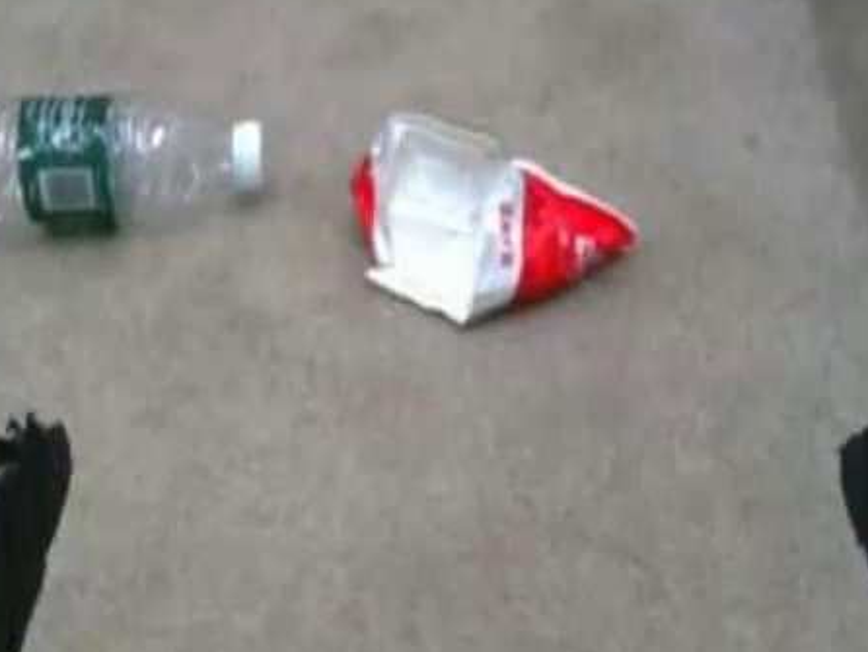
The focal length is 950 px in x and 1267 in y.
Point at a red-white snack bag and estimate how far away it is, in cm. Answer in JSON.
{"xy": [477, 217], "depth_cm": 51.7}
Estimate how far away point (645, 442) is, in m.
0.462
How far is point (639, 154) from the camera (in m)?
0.619
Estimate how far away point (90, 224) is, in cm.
59.3
